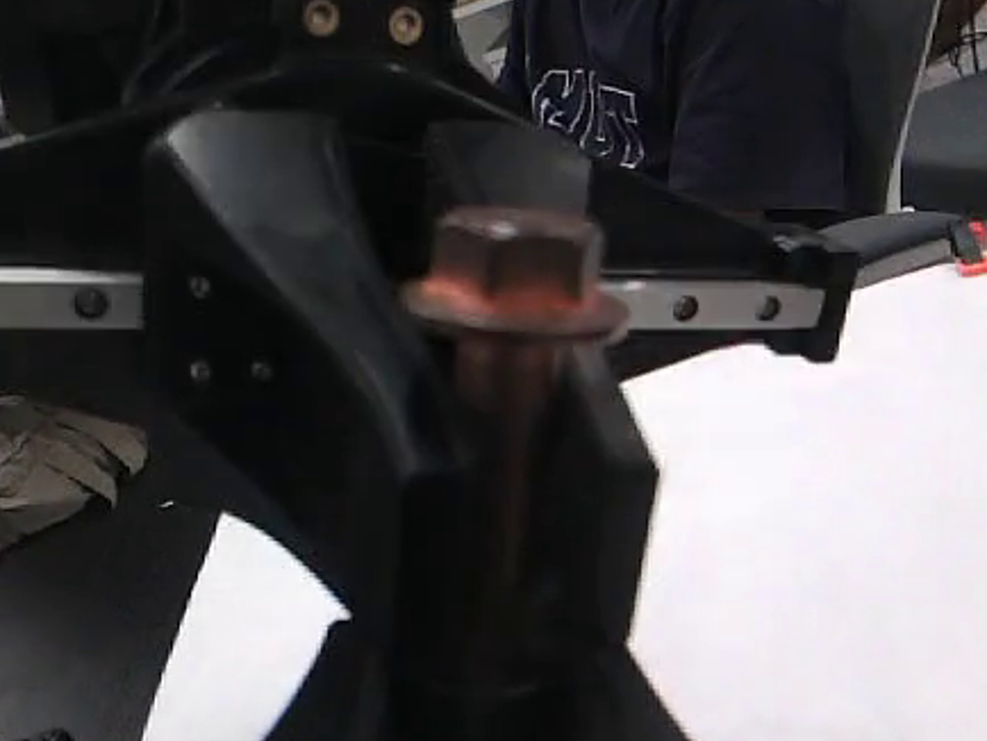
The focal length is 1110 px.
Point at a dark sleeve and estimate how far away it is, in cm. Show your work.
Position in the image: (760, 142)
Edges: (678, 93), (847, 93)
Span in the image = 847 - 678 = 169 px
True span: about 13.0 cm
Distance from the camera = focal length * true span / span in the image = 1110 * 13.0 / 169 = 85.4 cm
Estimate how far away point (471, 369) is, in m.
0.093
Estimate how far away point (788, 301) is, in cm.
17.6
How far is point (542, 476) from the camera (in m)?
0.097
